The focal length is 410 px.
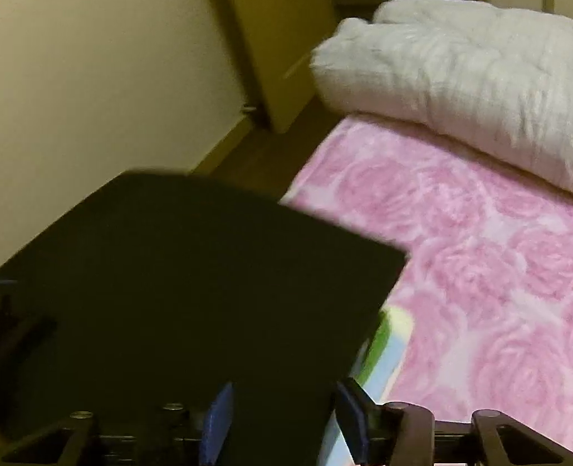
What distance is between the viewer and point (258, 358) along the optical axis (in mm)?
184

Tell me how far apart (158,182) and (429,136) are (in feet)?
1.693

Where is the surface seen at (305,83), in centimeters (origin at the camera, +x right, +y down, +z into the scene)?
(8.7, -68.1, 178.8)

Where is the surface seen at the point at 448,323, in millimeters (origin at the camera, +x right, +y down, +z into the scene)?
(192, 103, 450)

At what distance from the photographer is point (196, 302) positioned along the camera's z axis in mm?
220

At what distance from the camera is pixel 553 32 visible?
0.701m

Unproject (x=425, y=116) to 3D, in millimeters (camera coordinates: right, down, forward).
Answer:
(227, -195, 631)

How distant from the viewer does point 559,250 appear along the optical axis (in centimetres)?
48.1

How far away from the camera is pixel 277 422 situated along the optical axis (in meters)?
0.156

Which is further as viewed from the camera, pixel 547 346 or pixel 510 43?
pixel 510 43

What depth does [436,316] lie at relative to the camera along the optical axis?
460 millimetres

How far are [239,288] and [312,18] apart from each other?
1.839 m

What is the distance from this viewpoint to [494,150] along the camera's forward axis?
576 mm

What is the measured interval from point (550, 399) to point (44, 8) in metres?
1.358

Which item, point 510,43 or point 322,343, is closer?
point 322,343

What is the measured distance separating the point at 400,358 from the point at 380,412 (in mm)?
335

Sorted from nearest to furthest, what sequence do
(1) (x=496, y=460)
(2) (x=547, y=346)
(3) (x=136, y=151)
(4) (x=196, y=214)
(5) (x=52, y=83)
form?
1. (1) (x=496, y=460)
2. (4) (x=196, y=214)
3. (2) (x=547, y=346)
4. (5) (x=52, y=83)
5. (3) (x=136, y=151)

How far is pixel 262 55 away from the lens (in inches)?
59.23

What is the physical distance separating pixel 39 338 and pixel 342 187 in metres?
0.493

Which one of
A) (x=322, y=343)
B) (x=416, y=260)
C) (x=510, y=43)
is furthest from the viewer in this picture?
(x=510, y=43)

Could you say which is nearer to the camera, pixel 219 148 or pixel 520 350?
pixel 520 350

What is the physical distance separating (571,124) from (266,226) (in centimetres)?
50.5

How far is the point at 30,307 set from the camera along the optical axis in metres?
0.237
